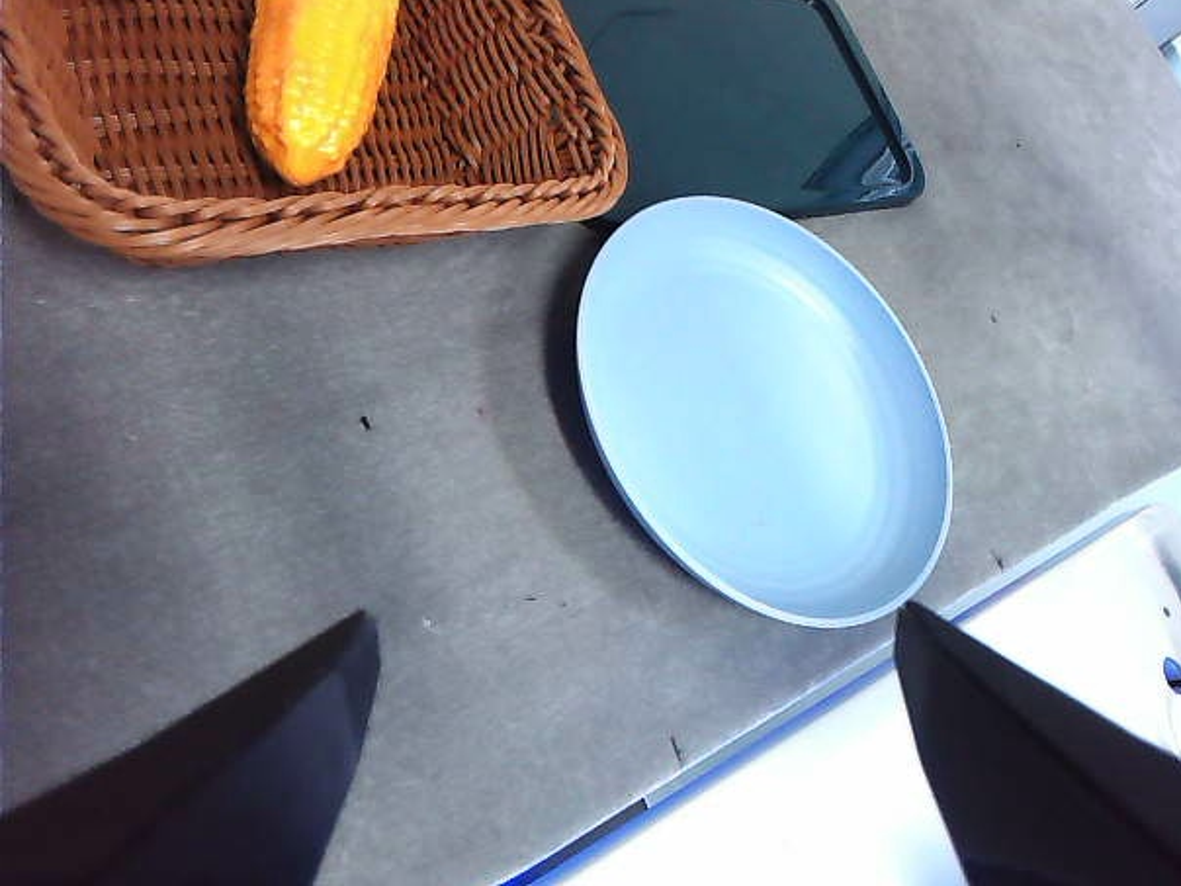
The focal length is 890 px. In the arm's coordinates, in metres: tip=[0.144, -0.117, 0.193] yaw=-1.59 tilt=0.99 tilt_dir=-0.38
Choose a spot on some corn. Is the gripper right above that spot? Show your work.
Corn: pixel (321, 47)
Where the gripper would land: (352, 806)
Offset right in the image ~ -0.061 m
Offset up in the image ~ 0.215 m
Image right, in the arm's axes = (cos(yaw), sin(yaw)) = (cos(-1.59), sin(-1.59)) = (-0.019, -1.000)
Image up, in the arm's axes = (-sin(yaw), cos(yaw)) = (1.000, -0.019)
Move = offset right * image right + offset up * image up = -0.061 * (-0.019, -1.000) + 0.215 * (1.000, -0.019) = (0.216, 0.057) m
Goal = tip + move = (0.144, -0.117) + (0.216, 0.057) = (0.360, -0.060) m
Length of the move = sqrt(0.216**2 + 0.057**2) = 0.223 m
Lined up (within 0.02 m)? 0.223 >= 0.02, so no
